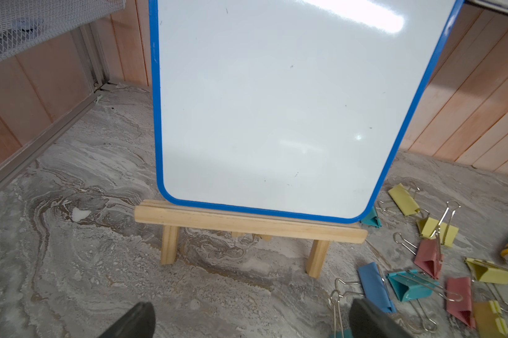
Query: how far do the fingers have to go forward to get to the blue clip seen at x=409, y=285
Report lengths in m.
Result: about 0.121 meters
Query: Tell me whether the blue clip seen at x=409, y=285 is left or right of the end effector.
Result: right
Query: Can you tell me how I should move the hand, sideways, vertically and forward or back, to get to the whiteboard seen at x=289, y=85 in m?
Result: right: 0.028 meters, up: 0.082 meters, forward: 0.114 meters
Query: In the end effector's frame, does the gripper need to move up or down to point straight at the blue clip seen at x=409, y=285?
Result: down
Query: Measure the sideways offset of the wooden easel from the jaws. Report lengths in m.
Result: left: 0.080 meters
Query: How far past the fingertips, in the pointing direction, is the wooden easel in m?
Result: about 0.094 meters
